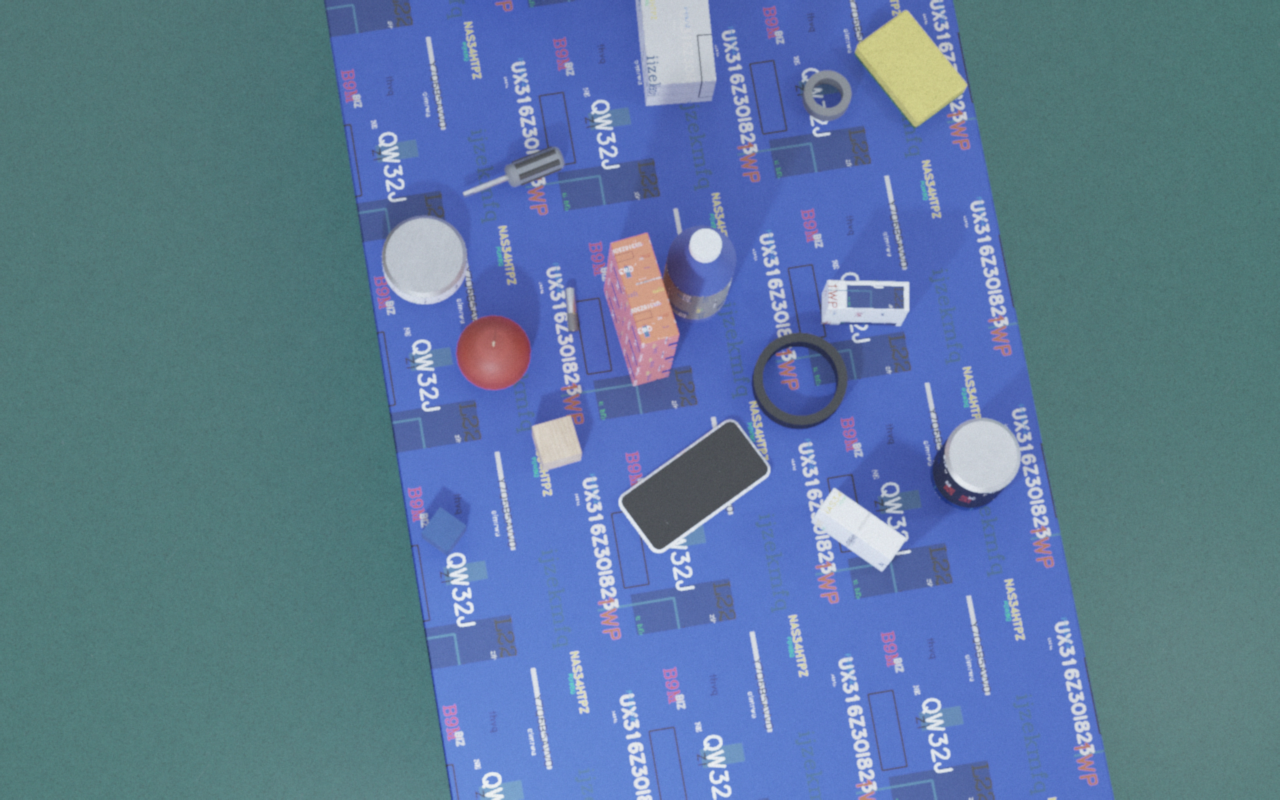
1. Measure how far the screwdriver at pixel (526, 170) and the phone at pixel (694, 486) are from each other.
0.36 m.
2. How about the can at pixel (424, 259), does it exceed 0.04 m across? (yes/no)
Yes.
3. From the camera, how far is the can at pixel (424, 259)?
3.06 m.
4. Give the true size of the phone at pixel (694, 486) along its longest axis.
0.14 m.
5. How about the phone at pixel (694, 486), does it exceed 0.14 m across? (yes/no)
No.
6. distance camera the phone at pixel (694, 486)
3.05 m.
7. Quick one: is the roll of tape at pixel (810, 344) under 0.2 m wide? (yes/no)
Yes.
